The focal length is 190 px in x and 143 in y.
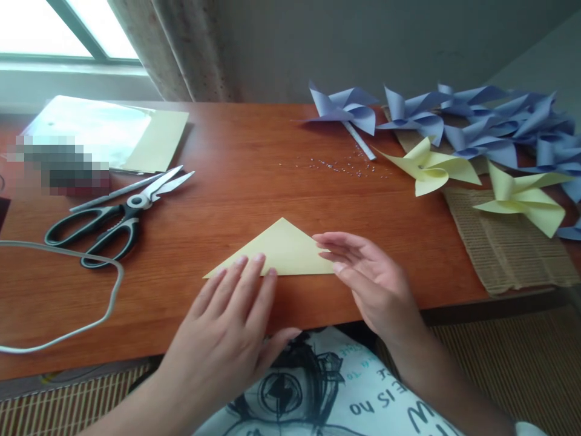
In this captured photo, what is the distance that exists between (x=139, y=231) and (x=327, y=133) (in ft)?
1.198

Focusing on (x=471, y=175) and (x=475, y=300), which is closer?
(x=475, y=300)

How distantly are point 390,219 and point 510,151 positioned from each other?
0.297 meters

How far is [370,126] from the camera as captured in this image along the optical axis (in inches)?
13.53

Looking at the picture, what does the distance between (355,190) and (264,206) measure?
153mm

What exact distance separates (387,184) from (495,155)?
23.9 centimetres

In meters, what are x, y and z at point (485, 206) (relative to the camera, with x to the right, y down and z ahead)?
(0.328, -0.026, 0.332)

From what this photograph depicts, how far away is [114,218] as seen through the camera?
0.236 metres

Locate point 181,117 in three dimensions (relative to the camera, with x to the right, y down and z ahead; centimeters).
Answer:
(-17.7, -21.7, 29.9)

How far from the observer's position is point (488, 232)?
328mm

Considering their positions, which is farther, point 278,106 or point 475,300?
point 278,106

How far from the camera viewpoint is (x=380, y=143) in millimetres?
367

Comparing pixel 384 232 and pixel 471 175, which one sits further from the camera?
pixel 471 175

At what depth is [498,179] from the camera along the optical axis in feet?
1.087

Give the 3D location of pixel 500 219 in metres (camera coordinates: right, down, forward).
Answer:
(0.357, 0.003, 0.337)

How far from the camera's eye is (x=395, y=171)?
341mm

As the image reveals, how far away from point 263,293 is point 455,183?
0.394m

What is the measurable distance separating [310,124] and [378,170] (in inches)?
6.53

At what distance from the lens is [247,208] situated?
0.279m

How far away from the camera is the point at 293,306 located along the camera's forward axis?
0.783 feet

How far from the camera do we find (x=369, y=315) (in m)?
0.180
